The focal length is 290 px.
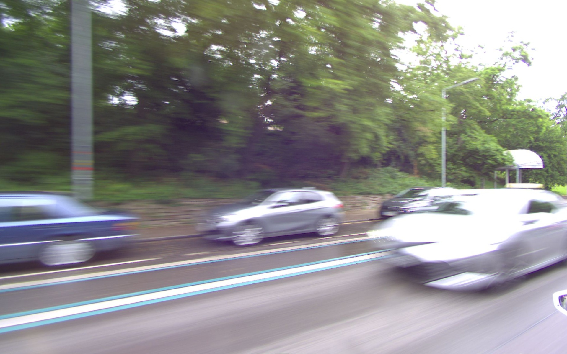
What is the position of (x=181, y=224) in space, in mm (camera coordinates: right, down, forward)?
(-3614, 1513, 10109)

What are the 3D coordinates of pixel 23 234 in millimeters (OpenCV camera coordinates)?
(-4648, 946, 5155)

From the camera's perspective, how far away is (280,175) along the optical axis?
52.0 ft

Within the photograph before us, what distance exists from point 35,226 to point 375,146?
18178mm

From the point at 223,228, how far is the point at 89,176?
20.9ft

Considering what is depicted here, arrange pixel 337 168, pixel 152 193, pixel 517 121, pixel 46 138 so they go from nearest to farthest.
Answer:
pixel 152 193 → pixel 46 138 → pixel 337 168 → pixel 517 121

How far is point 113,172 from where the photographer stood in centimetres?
1152

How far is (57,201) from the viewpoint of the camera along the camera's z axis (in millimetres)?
5582

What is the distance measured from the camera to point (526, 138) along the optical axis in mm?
32160

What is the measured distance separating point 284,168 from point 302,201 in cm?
734

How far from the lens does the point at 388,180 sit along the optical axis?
19658 millimetres

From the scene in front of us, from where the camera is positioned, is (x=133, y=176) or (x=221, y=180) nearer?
(x=133, y=176)

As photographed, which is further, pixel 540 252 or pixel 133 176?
pixel 133 176

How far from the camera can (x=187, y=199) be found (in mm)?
10642

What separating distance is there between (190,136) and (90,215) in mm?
13297

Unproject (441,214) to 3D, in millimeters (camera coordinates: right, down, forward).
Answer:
(2909, 631, 5429)

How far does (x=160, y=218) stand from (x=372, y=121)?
26.8 ft

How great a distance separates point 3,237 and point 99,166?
681 cm

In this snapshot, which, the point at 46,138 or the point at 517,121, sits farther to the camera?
the point at 517,121

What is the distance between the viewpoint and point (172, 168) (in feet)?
44.1

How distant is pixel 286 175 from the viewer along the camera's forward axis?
15.7 m

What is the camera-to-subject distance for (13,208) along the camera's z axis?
19.4ft

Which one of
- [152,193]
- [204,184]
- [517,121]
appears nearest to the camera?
[152,193]
